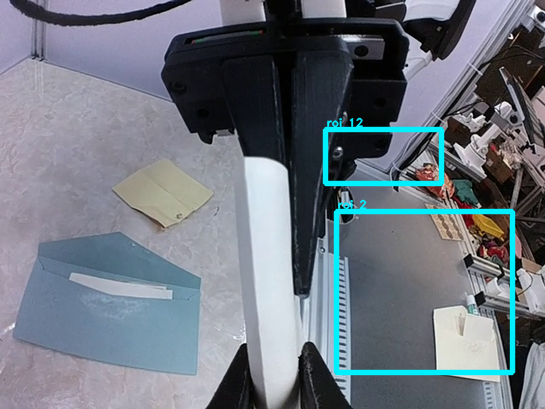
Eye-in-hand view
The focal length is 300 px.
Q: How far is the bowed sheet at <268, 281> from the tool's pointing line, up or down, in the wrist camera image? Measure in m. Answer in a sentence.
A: Offset is 0.038 m up.
